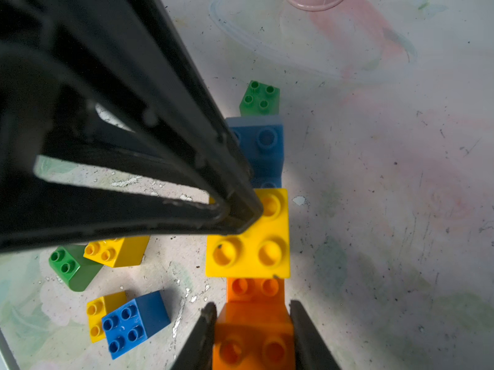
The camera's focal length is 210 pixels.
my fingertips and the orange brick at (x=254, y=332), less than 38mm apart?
Yes.
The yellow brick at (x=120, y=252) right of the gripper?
No.
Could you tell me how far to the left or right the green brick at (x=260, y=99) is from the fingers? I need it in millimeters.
right by 11
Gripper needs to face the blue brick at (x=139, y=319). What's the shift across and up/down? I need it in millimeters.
left by 89, down by 74
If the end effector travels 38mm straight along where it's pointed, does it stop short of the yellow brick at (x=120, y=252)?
Yes.
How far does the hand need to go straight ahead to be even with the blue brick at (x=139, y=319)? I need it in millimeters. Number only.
45
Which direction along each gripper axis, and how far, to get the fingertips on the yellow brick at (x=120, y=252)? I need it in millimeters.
left by 115, down by 40, forward by 80
